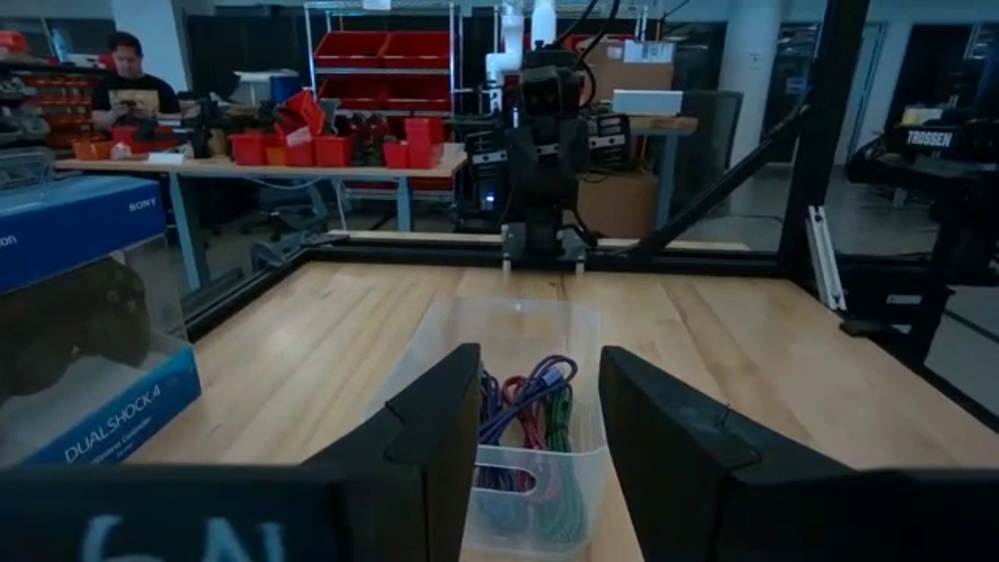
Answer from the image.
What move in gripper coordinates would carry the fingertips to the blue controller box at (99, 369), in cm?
Move the gripper 29.0 cm left, 11.7 cm down and 20.7 cm forward.
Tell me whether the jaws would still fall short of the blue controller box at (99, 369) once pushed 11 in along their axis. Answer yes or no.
No.
